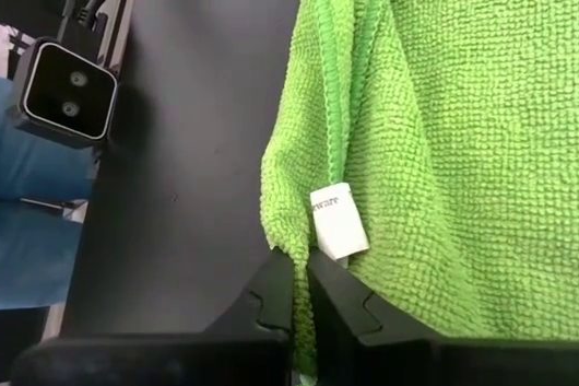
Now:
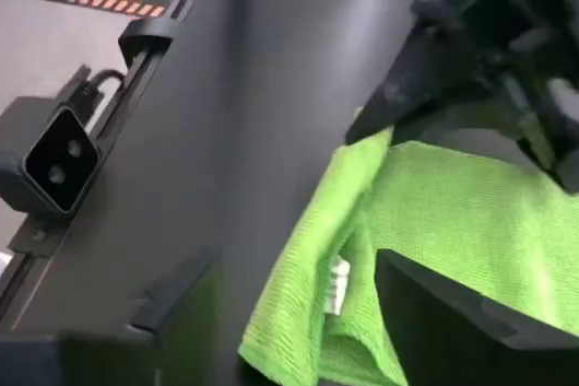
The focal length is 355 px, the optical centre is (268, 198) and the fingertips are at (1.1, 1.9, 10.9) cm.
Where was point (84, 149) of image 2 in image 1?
[90, 77]
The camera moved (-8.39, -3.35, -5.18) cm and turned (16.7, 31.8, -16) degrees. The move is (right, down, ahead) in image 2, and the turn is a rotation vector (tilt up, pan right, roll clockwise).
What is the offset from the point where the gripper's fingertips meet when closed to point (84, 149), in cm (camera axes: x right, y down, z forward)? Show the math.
In image 1: (90, 77)
Lens distortion: small
Corrected for the turn = (90, 77) rotated by (-16.7, -31.8, 16) degrees = (-194, 50)
Shift in x = -194 - 84 = -278 px
Pixels from centre = -194 - 268 = -462 px
Depth = (focal length * move right - pixels from centre * move ahead) / shift = (355 * (-8.39) - (-462) * (-5.18)) / (-278) = (-2978.45 - 2393.16) / (-278) = -5371.61 / (-278) = 19.3 cm
Right of the camera = (x - centre x) * depth / focal length = (84 - 268) * 19.3 / 355 = -10.0 cm
Down from the camera = (y - centre y) * depth / focal length = (149 - 198) * 19.3 / 355 = -2.7 cm
From the fingertips = (right, down, depth) - fingertips = (-10.0, -2.7, 19.3) - (1.1, 1.9, 10.9) = (-11.1, -4.6, 8.4) cm
Would the fingertips close on that exact spot? no
